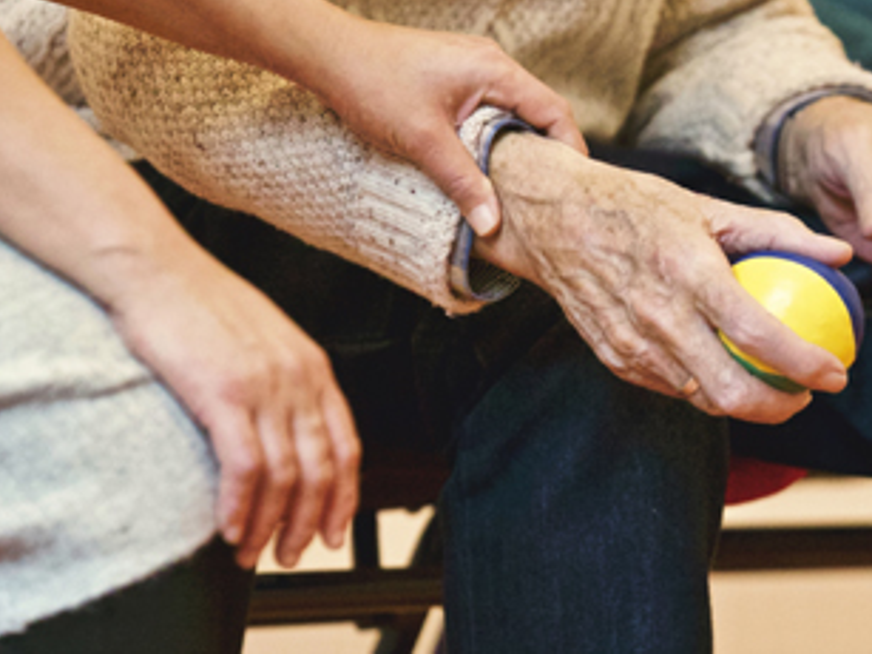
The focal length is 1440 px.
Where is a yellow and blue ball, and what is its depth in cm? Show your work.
Location: (802, 308)
Edges: (739, 260), (856, 354)
Size in the image = sqrt((856 - 739)^2 + (354 - 260)^2) = 150 px
Physical size: about 6.5 cm
Depth = focal length * physical size / size in the image = 1440 * 6.5 / 150 = 62.4 cm
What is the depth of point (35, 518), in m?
0.500
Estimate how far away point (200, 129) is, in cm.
66.6
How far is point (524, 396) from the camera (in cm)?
69.1
